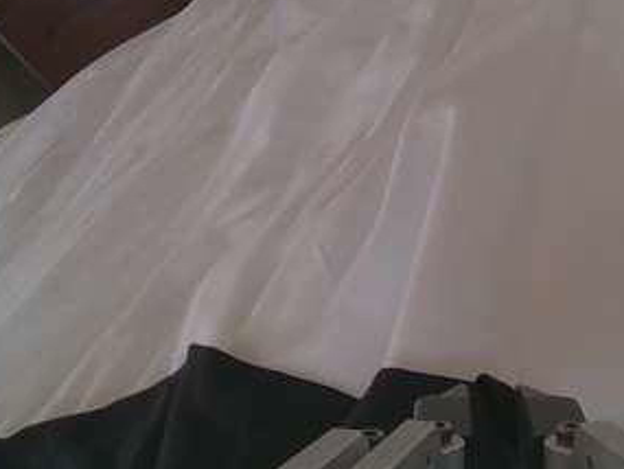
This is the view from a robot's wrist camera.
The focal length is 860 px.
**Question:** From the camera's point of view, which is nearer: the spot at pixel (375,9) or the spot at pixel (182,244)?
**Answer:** The spot at pixel (182,244).

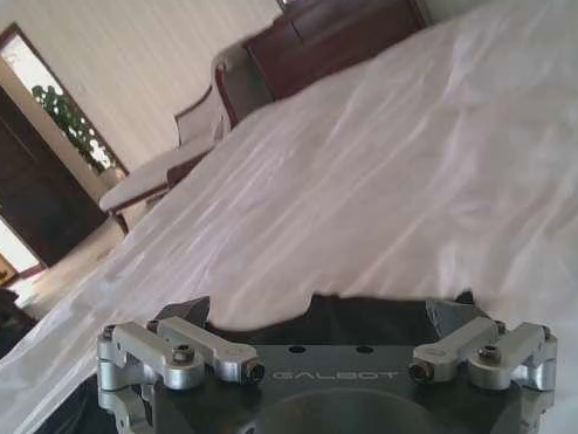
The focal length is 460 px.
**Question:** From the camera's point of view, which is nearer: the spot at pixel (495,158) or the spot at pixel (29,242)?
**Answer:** The spot at pixel (495,158).

